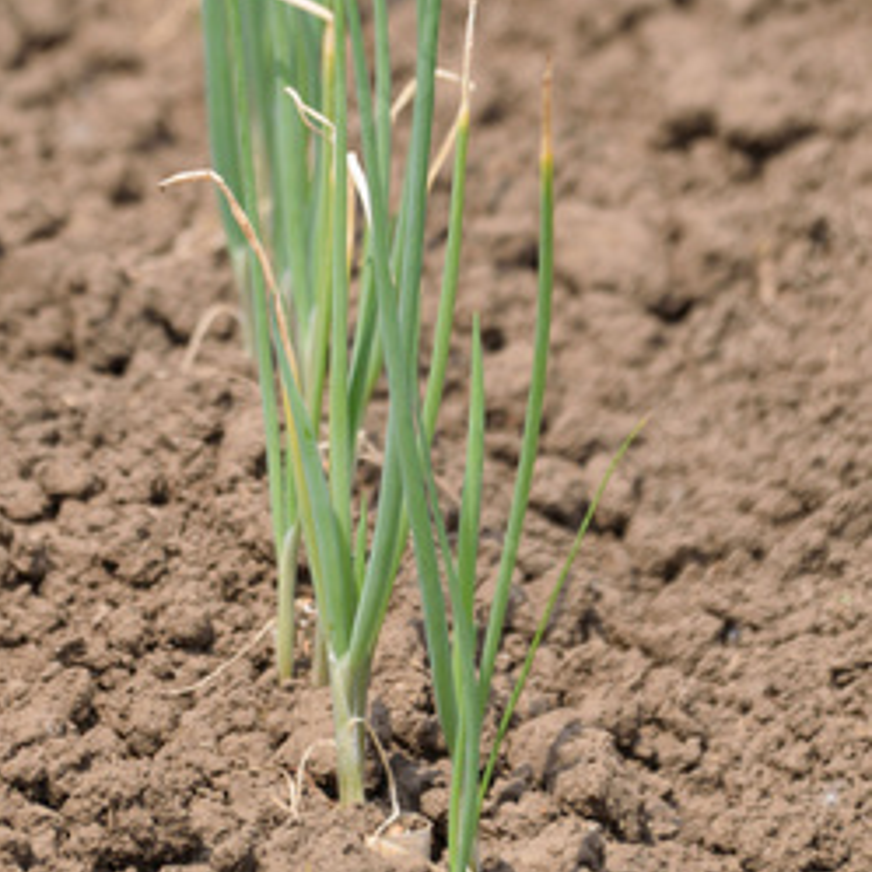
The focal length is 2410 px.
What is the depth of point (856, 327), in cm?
88.2
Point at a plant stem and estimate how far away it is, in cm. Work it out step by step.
Position in the image: (288, 604)
Edge pixels: (285, 681), (292, 527)
Size in pixels = √((292 − 285)² + (681 − 527)²) = 154 px
Physical size ≈ 4.8 cm
Depth = focal length × physical size ÷ size in pixels = 2410 × 4.8 ÷ 154 = 75.1 cm
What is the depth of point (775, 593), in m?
0.807
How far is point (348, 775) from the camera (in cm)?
72.3
